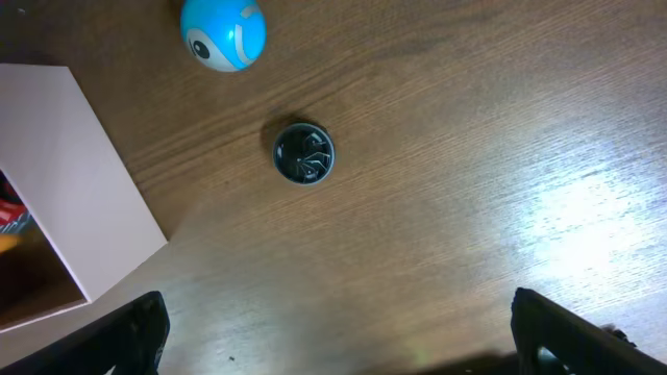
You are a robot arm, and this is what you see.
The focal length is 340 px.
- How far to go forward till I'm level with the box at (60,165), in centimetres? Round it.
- about 17 centimetres
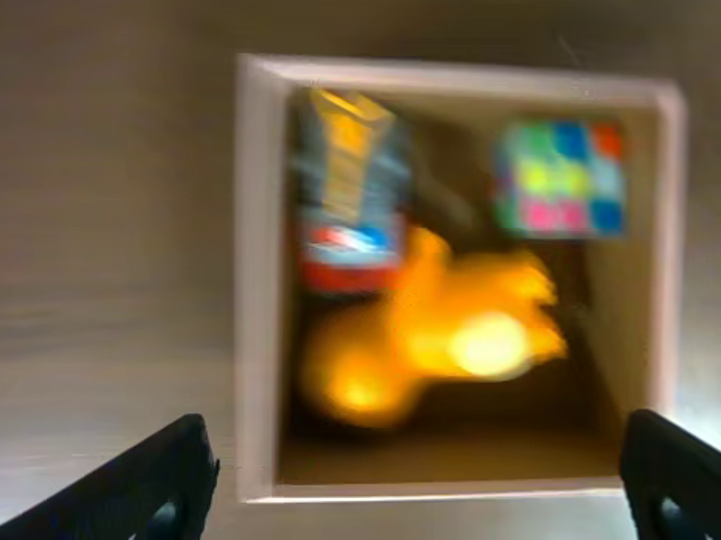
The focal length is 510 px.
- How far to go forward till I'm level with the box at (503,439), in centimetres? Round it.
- about 14 centimetres
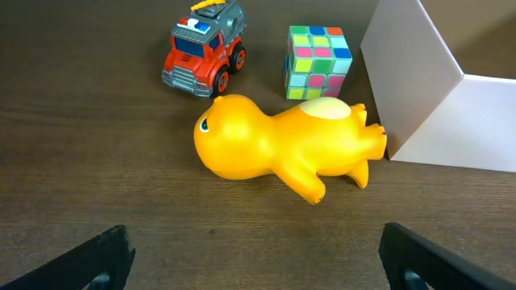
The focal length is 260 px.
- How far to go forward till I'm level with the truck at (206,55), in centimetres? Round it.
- about 19 centimetres
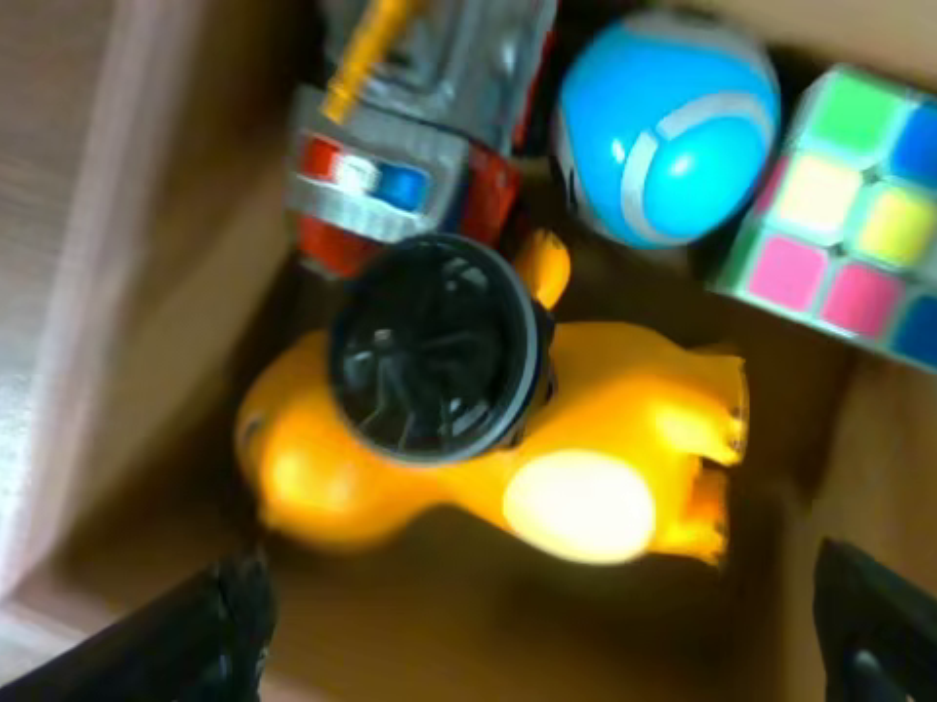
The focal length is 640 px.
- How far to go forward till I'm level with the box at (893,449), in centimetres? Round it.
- about 7 centimetres
